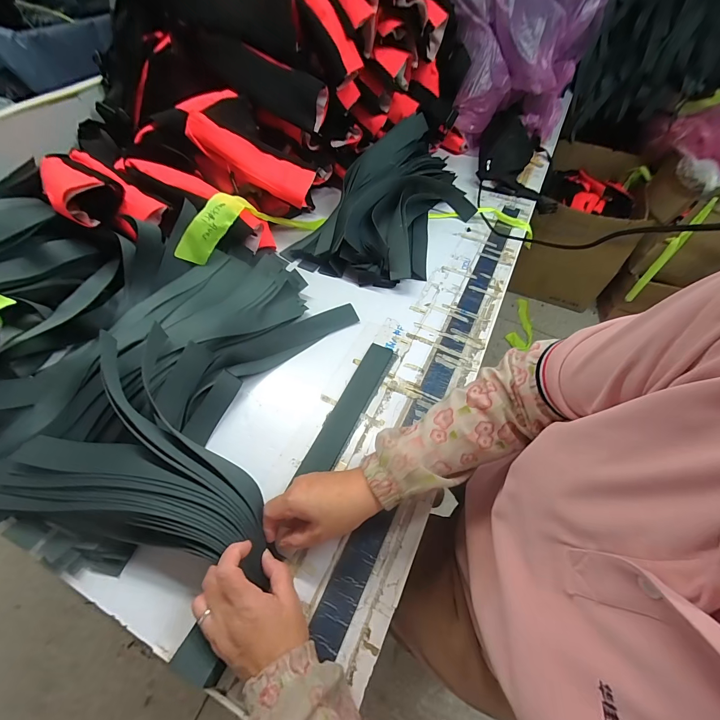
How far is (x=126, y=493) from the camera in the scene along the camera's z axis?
1.101 feet

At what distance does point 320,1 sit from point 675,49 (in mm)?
1421

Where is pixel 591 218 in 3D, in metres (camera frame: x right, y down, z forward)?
(0.870, -0.531, 1.235)

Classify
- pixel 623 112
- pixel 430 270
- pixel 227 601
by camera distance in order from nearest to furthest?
1. pixel 227 601
2. pixel 430 270
3. pixel 623 112

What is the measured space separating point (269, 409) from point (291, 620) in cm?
25.8

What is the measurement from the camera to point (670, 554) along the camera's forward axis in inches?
7.05

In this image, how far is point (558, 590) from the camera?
0.767 feet

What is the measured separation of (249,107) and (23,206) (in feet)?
1.34

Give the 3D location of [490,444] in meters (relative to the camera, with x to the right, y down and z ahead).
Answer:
(0.138, 0.090, 0.347)

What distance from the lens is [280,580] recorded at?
1.083 feet

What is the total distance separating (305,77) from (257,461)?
0.67 m

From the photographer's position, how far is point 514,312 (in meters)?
1.57

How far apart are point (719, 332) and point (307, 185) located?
63.5cm

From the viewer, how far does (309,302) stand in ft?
1.97

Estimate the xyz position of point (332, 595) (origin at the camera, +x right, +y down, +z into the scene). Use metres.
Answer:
(-0.030, 0.260, 0.363)

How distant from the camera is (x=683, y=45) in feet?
3.71

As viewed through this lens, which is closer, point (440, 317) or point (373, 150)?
point (440, 317)

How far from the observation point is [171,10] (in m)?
0.56

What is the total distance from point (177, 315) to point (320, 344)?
220 mm

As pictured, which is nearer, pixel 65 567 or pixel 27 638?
pixel 65 567

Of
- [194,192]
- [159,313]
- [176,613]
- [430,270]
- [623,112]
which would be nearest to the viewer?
[176,613]

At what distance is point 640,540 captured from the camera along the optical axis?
19.4 cm

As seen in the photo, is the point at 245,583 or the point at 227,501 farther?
the point at 227,501
